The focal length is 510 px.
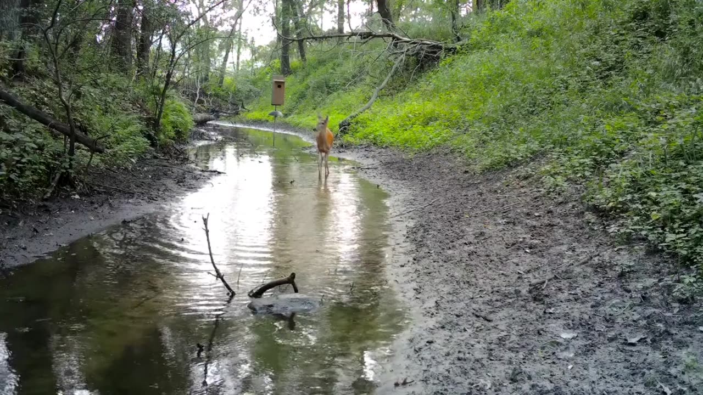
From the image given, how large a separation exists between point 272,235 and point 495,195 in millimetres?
3451

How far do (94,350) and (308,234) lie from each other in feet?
12.6

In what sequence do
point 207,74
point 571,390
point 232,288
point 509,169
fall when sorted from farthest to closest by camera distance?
point 207,74, point 509,169, point 232,288, point 571,390

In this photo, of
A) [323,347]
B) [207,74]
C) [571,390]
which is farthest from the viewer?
[207,74]

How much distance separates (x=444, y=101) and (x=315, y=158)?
14.2 feet

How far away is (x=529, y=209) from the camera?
6734mm

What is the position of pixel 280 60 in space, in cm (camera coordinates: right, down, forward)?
(-553, -1073, 4000)

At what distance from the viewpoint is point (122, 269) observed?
19.2ft

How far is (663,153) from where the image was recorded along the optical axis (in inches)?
228

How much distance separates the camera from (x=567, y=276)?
484cm

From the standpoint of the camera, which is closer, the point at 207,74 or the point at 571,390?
the point at 571,390

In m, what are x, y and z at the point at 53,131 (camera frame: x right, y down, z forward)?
(-4.87, -1.07, 8.34)

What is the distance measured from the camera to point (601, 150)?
6871mm

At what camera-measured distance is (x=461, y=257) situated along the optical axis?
19.7 feet

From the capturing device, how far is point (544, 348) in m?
3.83

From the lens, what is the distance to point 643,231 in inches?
189

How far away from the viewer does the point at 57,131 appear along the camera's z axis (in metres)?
8.11

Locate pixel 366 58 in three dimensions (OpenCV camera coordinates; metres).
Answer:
(0.64, -6.16, 22.61)

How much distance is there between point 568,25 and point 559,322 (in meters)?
11.1

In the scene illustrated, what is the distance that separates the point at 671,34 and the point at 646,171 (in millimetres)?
5345

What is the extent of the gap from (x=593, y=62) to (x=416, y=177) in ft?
14.1

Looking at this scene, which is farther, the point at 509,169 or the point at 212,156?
the point at 212,156

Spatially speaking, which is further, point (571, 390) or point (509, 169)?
point (509, 169)
